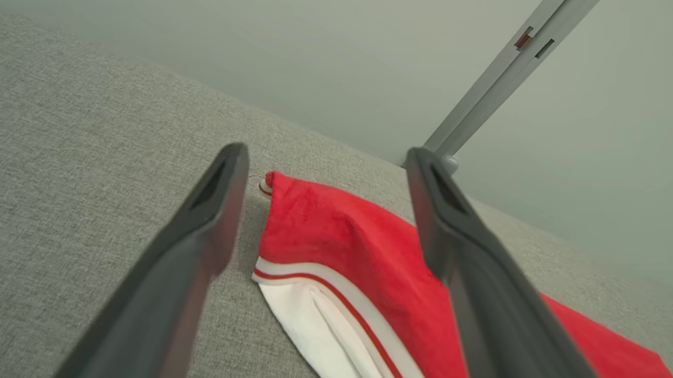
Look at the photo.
[request] I need to know which of the point at column 184, row 115 and the metal post seen at column 552, row 29 is farther from the camera. Answer in JSON.
[reply] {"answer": "metal post seen at column 552, row 29"}
[request] whats closer to the camera the point at column 298, row 366 or the point at column 589, row 229
Answer in JSON.
[reply] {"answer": "point at column 298, row 366"}
[request] What's the distance to the point at column 65, row 60 from the camera position, in cm? Answer in JSON.
[reply] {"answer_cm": 25.3}
[request] Find the distance between the point at column 160, row 131 and the camera. Report lengths in cm. Answer in JSON.
[reply] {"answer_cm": 24.7}
